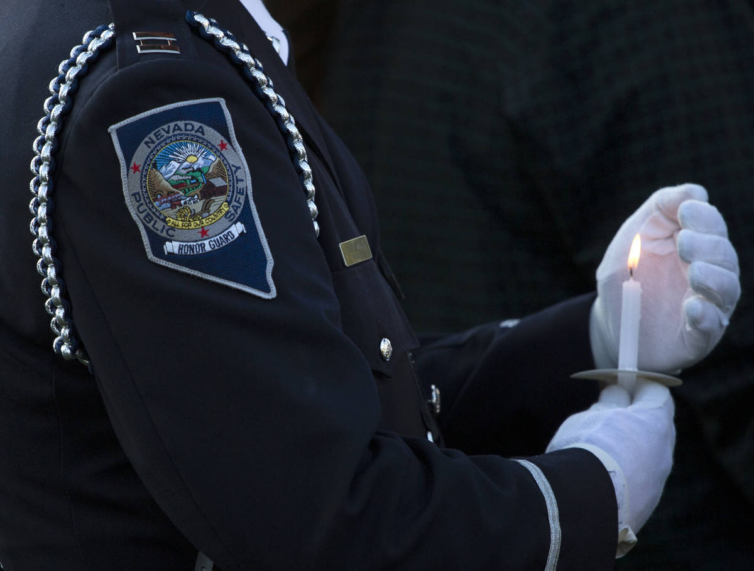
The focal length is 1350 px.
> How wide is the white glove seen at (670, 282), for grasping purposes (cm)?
Around 9.4 cm, I'd say.
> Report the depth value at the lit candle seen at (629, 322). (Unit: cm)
Close to 83.1 cm.
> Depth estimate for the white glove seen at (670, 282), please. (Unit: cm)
It's roughly 92.6 cm from the lens.
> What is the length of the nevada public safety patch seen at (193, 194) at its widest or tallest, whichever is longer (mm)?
106 mm or so.
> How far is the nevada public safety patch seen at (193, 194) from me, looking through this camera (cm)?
Somewhere near 66.6 cm.
